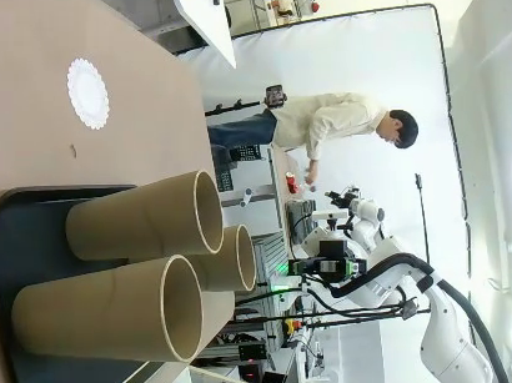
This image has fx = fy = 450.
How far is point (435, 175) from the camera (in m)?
3.138
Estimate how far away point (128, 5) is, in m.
2.617
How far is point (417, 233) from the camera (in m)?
3.258
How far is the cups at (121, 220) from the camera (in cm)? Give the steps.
Actual size ≈ 16.9 cm
Edge pixels: (65, 226), (221, 210)
Apparent size = √((221 - 65)² + (226 - 210)²) = 157 px
Depth = focal length × actual size / apparent size = 450 × 16.9 / 157 = 48.4 cm
